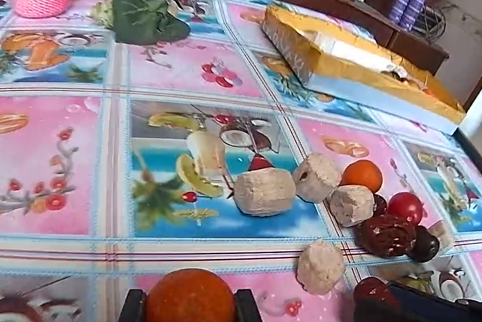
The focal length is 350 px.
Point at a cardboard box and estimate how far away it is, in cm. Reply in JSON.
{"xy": [420, 98], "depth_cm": 34.6}
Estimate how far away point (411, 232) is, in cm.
19.7
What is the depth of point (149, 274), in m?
0.17
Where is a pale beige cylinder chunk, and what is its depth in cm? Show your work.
Pixel: (265, 192)
Opposite edges: (234, 197), (295, 187)
Apparent size = sqrt((295 - 234)^2 + (197 - 187)^2) = 62 px
Actual size ≈ 3.7 cm
Depth = focal length * actual size / apparent size = 350 * 3.7 / 62 = 20.9 cm
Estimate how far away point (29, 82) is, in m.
0.25
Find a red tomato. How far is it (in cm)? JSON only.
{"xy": [405, 204], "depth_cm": 21.6}
